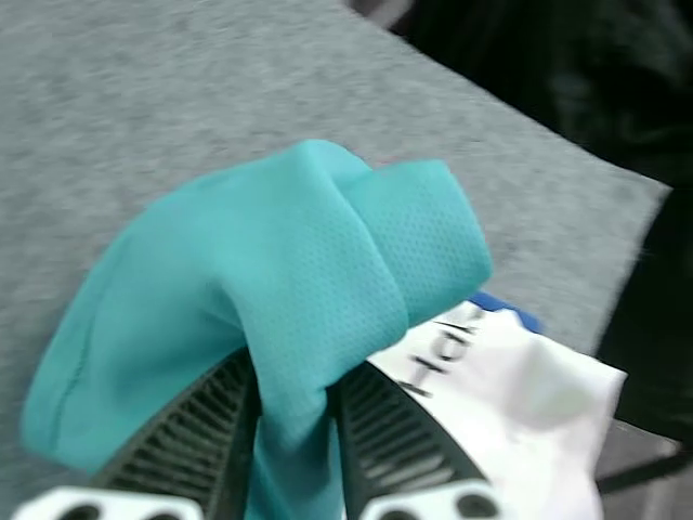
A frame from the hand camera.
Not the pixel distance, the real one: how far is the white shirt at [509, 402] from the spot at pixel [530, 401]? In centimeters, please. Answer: Estimated: 1.1 centimeters.
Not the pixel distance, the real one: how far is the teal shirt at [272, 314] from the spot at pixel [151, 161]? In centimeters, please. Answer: Estimated: 25.3 centimeters.
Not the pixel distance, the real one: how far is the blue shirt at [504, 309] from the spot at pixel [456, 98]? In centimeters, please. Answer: Estimated: 19.9 centimeters.
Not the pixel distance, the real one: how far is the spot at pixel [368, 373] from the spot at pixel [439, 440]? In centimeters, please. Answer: Estimated: 2.9 centimeters.
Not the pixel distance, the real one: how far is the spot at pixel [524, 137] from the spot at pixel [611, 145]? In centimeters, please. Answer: Estimated: 22.0 centimeters.
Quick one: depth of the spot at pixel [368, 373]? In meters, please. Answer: It's about 0.116 meters away.
